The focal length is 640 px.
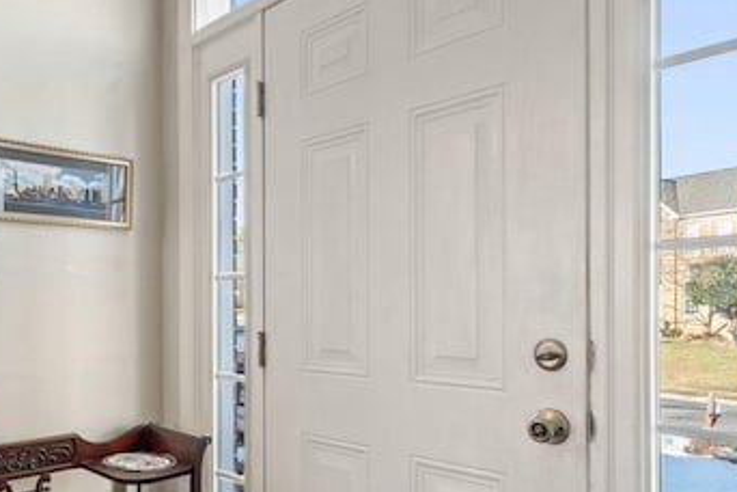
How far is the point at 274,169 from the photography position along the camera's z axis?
1934 millimetres

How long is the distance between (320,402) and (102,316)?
85 centimetres

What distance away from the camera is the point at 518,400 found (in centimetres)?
141

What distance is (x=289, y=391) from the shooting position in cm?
185

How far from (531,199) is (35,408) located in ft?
5.11

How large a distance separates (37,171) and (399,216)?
1158 millimetres

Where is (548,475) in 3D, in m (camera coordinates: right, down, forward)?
(0.36, 0.47, 1.36)

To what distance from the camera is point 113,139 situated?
2164 mm

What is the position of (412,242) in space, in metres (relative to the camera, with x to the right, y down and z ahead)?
(0.10, 0.00, 1.62)

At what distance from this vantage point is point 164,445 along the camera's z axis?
6.60 feet

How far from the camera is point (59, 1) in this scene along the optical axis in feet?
6.75

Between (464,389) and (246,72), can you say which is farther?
(246,72)

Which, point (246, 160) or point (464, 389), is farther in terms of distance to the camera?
point (246, 160)

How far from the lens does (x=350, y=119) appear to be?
1.77m

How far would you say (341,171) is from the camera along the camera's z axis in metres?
1.78

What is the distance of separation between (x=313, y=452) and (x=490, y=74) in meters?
1.06

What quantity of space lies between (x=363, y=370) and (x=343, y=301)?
19 centimetres

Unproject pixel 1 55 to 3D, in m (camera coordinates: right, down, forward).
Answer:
(-1.13, -0.59, 1.88)

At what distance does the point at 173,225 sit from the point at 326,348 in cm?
83

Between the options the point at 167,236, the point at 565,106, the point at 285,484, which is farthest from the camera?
the point at 167,236

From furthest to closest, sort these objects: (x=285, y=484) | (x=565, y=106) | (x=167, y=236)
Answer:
(x=167, y=236) → (x=285, y=484) → (x=565, y=106)

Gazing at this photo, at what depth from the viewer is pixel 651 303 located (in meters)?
1.30

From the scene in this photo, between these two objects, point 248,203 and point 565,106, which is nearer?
point 565,106
